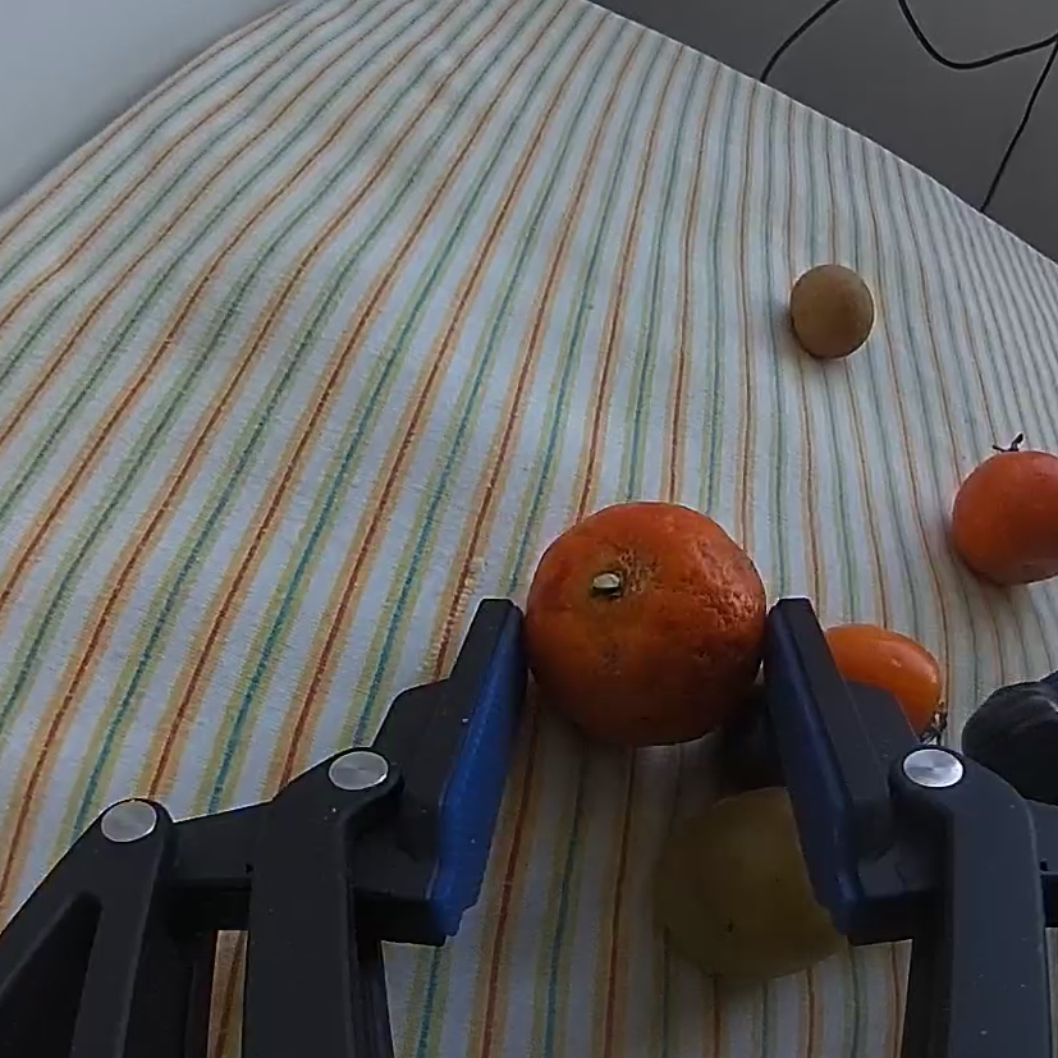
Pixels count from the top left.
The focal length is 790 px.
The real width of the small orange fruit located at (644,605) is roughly four centimetres.
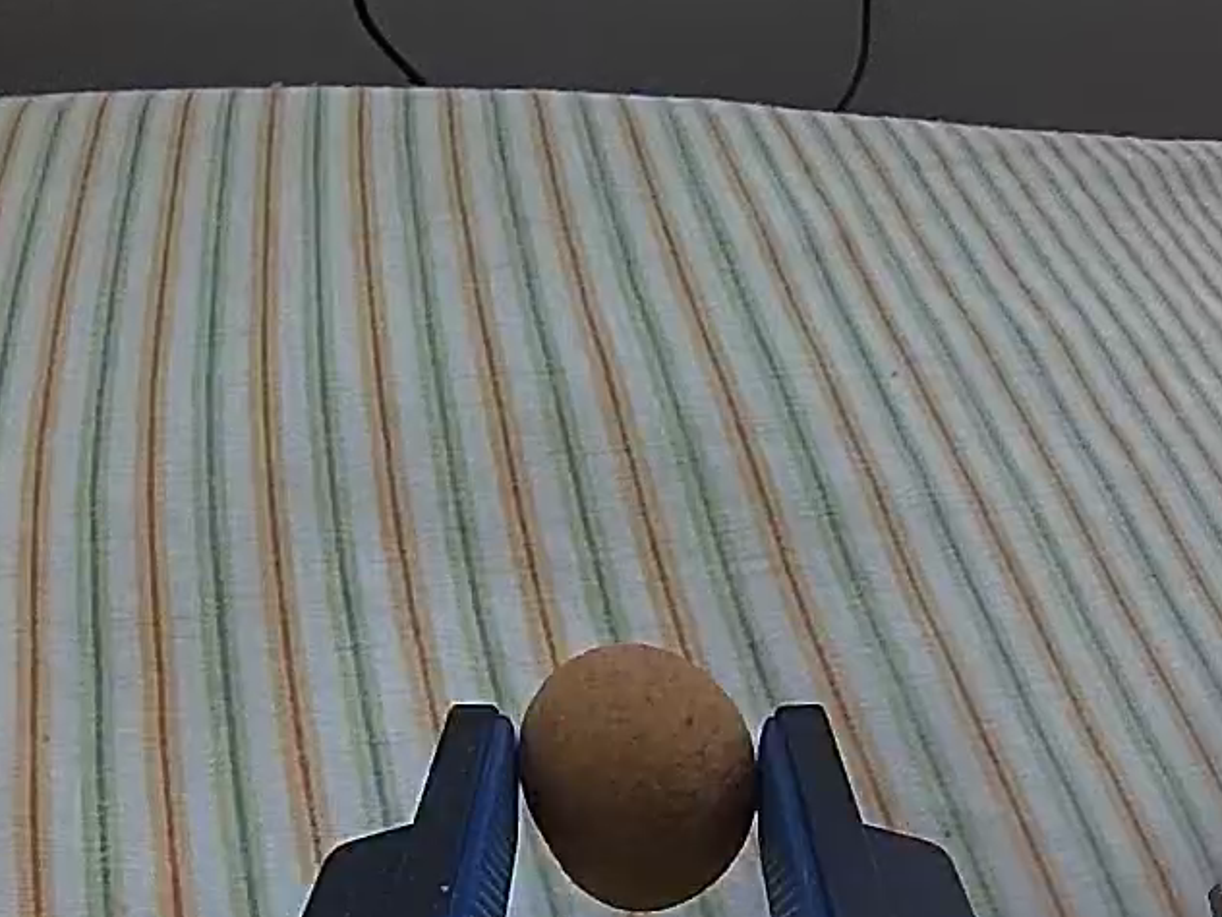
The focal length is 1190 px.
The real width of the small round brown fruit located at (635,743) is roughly two centimetres.
